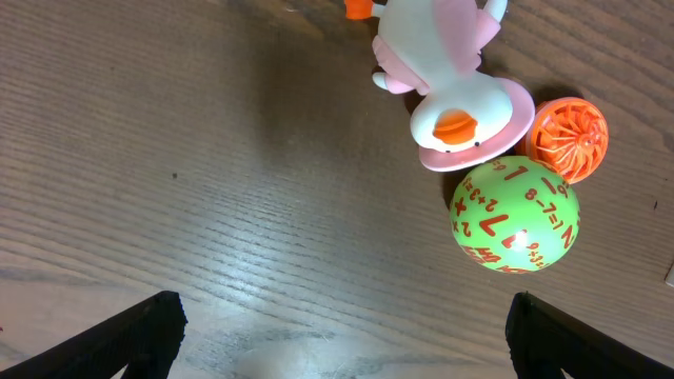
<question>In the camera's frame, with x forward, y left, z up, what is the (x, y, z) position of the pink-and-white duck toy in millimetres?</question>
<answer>[167, -66, 37]</answer>
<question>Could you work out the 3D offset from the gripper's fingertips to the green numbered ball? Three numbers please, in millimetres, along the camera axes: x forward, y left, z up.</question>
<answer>[70, -86, 25]</answer>
